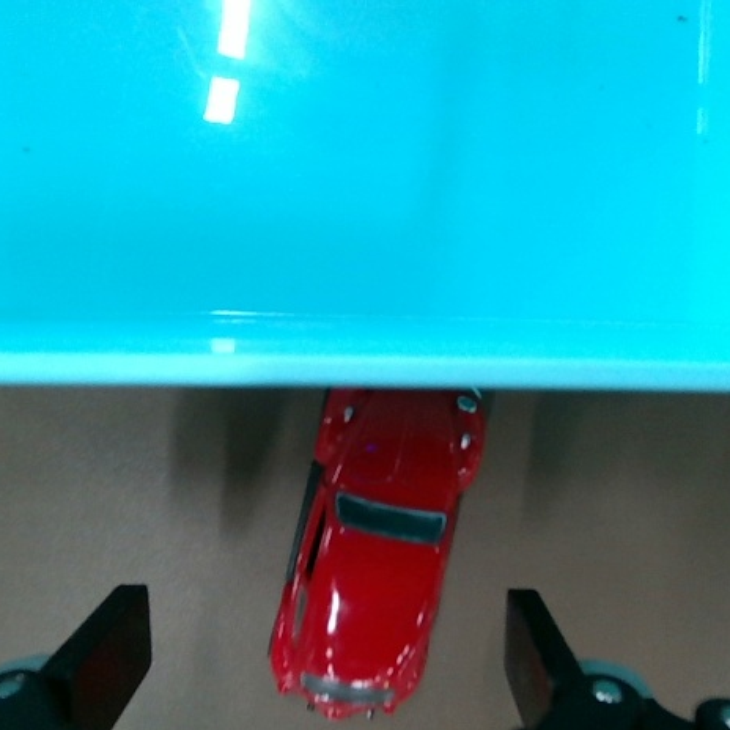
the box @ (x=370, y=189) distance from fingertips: 11 centimeters.
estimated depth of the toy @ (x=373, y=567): 14 centimeters.
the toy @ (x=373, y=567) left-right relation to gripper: Right.
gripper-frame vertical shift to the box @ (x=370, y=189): Up 11 centimeters.
